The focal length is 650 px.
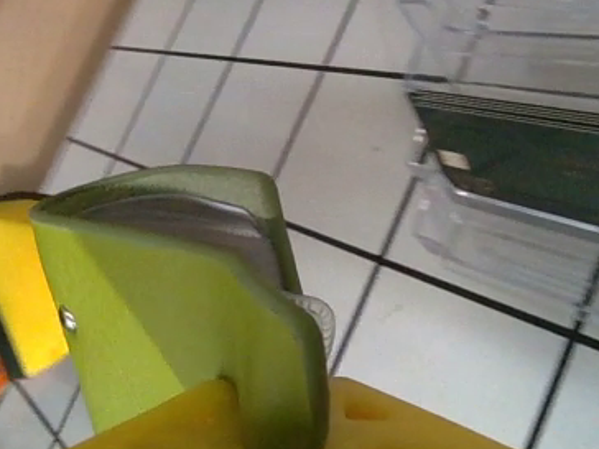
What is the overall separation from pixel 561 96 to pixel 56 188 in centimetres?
45.8

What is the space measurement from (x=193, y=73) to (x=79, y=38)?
0.246m

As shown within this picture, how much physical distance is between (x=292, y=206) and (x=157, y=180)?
0.906 feet

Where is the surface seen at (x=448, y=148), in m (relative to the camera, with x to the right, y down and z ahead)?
(0.058, -0.030, 0.257)

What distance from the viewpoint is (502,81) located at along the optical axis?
1.039ft

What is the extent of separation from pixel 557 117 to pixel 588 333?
0.093 m

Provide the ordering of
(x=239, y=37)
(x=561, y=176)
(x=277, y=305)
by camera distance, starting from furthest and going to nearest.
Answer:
(x=239, y=37) > (x=561, y=176) > (x=277, y=305)

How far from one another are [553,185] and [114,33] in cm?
59.5

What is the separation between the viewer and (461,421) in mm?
276

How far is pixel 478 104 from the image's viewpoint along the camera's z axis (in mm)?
229

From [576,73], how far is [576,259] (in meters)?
0.087

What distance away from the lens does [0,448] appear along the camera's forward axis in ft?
1.644

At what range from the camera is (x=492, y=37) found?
0.329 m

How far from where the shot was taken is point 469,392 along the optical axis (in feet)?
0.912

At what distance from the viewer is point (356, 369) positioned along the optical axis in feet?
1.042

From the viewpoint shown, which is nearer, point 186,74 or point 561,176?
point 561,176

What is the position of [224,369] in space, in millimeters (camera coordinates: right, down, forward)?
(-10, 19, 87)

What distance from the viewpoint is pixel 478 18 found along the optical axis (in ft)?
1.112

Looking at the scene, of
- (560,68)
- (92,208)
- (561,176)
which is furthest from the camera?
(560,68)

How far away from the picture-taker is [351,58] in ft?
1.286

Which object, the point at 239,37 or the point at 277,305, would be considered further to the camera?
the point at 239,37

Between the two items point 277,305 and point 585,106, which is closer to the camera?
point 277,305

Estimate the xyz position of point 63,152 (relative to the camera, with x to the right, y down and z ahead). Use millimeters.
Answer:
(-228, -70, 613)
